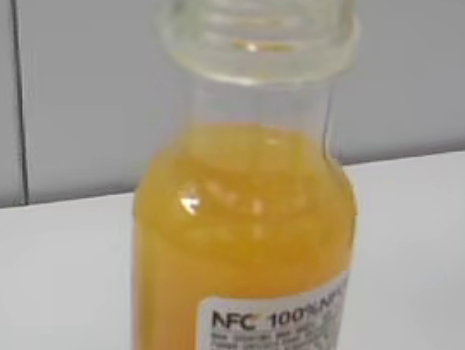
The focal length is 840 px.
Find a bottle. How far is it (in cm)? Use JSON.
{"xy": [245, 212], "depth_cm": 17.2}
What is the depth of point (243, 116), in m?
0.163
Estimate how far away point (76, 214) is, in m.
0.407
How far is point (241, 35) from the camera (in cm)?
15.6
